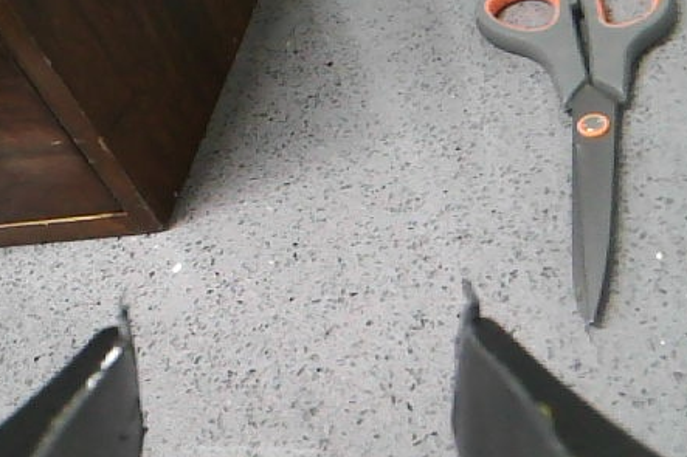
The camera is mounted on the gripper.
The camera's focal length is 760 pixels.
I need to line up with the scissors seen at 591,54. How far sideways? Maybe 0.12 m right.
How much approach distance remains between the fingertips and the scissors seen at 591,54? The scissors seen at 591,54: 0.20 m.
